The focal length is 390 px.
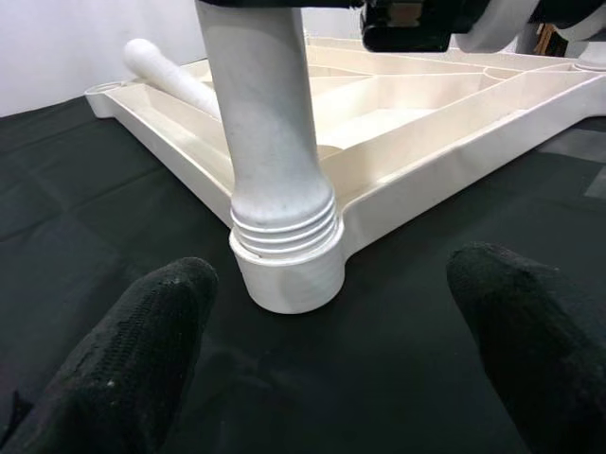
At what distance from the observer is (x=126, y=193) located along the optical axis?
331mm

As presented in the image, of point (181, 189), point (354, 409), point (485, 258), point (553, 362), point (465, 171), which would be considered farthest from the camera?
point (181, 189)

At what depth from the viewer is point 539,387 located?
0.065m

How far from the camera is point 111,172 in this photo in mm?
372

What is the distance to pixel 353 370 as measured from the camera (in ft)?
0.538

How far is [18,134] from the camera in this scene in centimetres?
52.8

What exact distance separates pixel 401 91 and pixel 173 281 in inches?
14.21

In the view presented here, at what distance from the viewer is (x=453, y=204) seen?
253mm

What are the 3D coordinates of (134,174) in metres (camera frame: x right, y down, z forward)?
(-0.162, -0.050, 0.362)

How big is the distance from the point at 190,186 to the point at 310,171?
169 mm

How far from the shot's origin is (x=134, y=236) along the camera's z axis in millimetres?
273

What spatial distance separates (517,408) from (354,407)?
0.089 m

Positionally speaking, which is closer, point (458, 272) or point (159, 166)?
point (458, 272)

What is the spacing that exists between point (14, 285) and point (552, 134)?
16.06 inches

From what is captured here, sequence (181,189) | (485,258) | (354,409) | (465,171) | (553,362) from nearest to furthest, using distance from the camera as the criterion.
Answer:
(553,362)
(485,258)
(354,409)
(465,171)
(181,189)

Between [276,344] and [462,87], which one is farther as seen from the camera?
[462,87]

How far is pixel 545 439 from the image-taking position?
6.5 centimetres

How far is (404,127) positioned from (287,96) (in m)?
0.141

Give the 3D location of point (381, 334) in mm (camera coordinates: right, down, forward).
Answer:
(35, 49, 177)

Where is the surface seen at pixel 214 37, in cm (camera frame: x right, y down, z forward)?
(-3.0, -6.2, 12.3)

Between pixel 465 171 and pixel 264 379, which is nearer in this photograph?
pixel 264 379

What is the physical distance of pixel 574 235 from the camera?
0.716 ft
